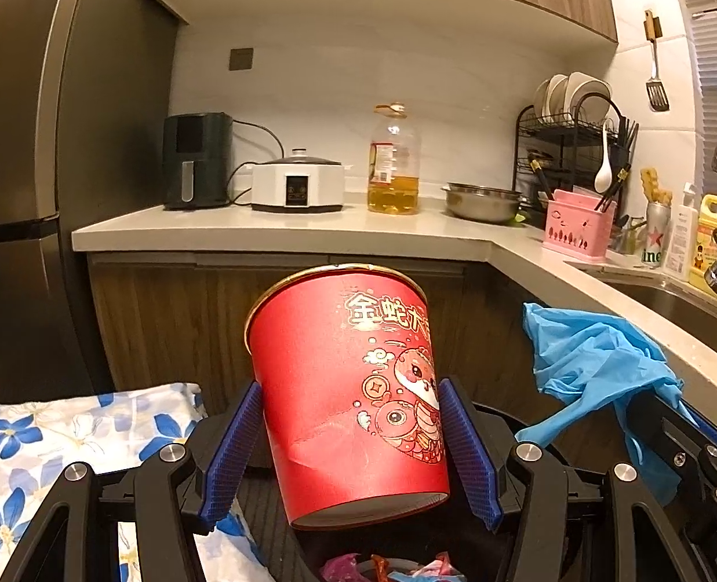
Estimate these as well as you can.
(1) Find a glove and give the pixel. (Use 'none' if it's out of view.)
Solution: (586,357)
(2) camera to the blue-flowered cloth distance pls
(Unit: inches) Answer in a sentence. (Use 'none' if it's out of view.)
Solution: The blue-flowered cloth sits 11.2 in from the camera.
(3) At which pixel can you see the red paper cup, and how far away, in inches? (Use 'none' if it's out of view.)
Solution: (348,398), 3.9 in
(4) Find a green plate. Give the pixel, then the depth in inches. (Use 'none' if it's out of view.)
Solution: none
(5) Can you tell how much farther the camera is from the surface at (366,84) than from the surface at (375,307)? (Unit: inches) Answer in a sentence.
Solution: The depth of the surface at (366,84) exceeds that of the surface at (375,307) by 38.2 in.
